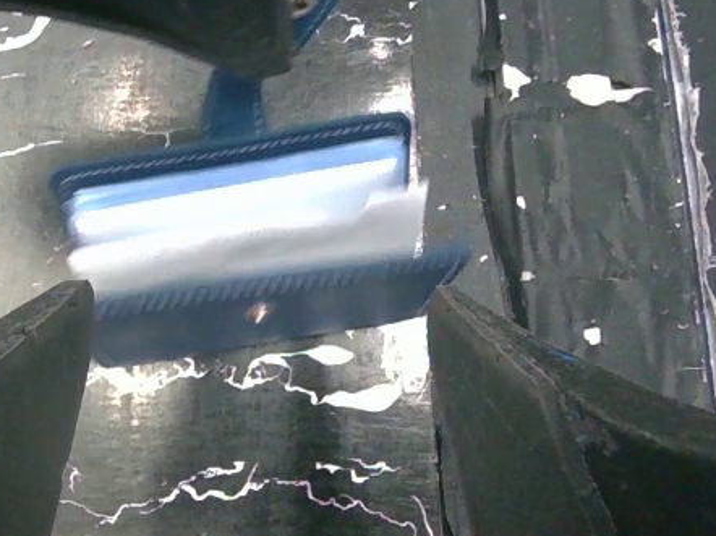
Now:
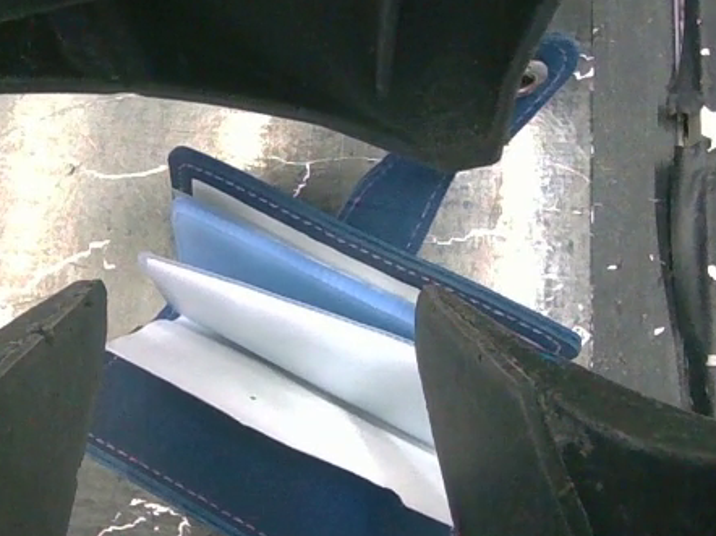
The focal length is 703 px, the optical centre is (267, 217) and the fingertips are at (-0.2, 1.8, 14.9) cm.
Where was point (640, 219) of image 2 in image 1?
[462, 164]
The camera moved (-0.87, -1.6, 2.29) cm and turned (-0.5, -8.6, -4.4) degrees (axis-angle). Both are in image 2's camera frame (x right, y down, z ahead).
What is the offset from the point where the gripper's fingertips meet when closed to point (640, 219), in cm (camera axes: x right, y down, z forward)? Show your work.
Same point in image 1: (462, 164)
Lens distortion: too large to triangulate
Depth ≈ 22.1 cm
Right of the camera = (x − centre x) × depth / focal length = (640 − 267) × 22.1 / 703 = 11.7 cm
Down from the camera = (y − centre y) × depth / focal length = (219 − 217) × 22.1 / 703 = 0.1 cm
From the fingertips = (right, down, depth) − fingertips = (11.7, 0.1, 22.1) − (-0.2, 1.8, 14.9) = (11.9, -1.7, 7.2) cm
Between the fingers? no
